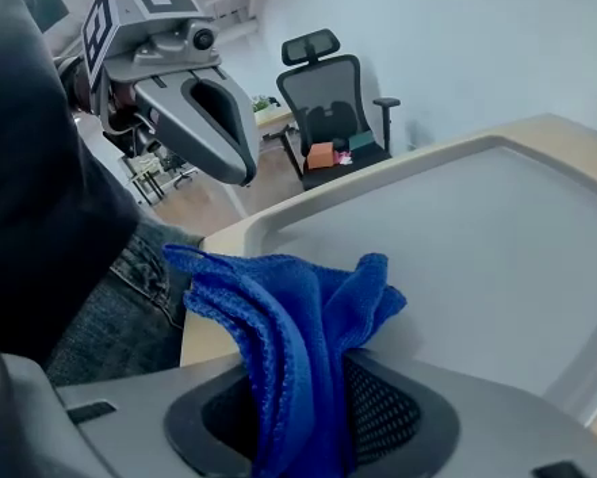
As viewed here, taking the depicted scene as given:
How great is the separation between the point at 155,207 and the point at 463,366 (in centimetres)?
461.6

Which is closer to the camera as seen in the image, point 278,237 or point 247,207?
point 278,237

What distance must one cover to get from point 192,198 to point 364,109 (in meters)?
2.754

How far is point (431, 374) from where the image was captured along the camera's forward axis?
0.060 meters

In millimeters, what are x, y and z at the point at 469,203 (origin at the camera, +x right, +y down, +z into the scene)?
(166, -36, 160)

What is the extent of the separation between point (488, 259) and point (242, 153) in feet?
0.646

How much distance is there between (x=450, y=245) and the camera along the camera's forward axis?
0.138 meters

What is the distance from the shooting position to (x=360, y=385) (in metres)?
0.076

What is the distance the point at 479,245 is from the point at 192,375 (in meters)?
0.200

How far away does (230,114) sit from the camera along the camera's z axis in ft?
0.477

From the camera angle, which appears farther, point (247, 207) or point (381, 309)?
point (247, 207)

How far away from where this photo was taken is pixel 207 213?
2372 millimetres

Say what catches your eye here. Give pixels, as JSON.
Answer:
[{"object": "blue cloth", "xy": [297, 325]}]

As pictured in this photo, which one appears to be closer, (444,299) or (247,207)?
(444,299)

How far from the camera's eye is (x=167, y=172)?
408.5cm

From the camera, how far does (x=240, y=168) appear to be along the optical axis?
0.436 ft

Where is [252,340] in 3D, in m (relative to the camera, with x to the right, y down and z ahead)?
(-0.021, 0.045, 0.085)

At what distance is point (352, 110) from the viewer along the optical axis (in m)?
1.146
